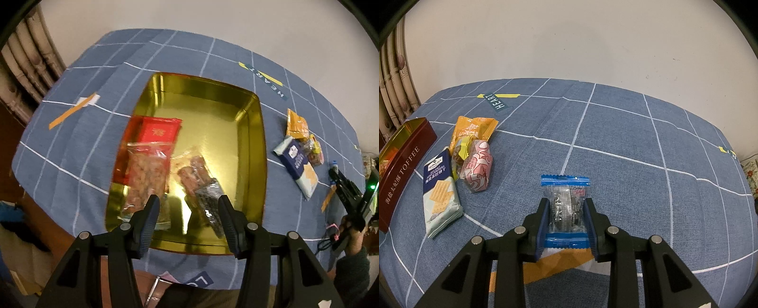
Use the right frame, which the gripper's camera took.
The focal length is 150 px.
Which is further into the scene, the orange packet at (473, 130) or the pink wrapped sweet at (477, 168)? Tell me briefly.
Answer: The orange packet is farther.
Which is further into the scene, the spot at (603, 76) or the blue checked tablecloth at (616, 133)? Tell me briefly.
Answer: The spot at (603, 76) is farther.
Which is further into the scene, the spot at (550, 166) or the spot at (641, 64)? Tell me briefly.
Answer: The spot at (641, 64) is farther.
Which is further into the scene, the spot at (615, 99) or the spot at (496, 245)? Tell me briefly.
Answer: The spot at (615, 99) is farther.
Which is further into the scene, the spot at (507, 166) or the spot at (613, 217)? Tell me briefly.
Answer: The spot at (507, 166) is farther.
